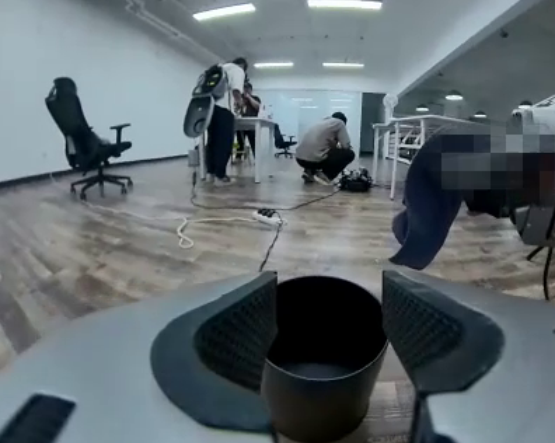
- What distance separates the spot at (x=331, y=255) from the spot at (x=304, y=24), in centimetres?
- approx. 453 cm
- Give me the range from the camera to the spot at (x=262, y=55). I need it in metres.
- approx. 4.54 m
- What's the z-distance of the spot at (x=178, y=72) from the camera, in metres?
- approx. 3.82 m
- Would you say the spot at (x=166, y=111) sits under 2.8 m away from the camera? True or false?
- false
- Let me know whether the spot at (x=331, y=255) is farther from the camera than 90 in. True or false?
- false
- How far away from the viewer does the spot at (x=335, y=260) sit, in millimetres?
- approx. 944 mm
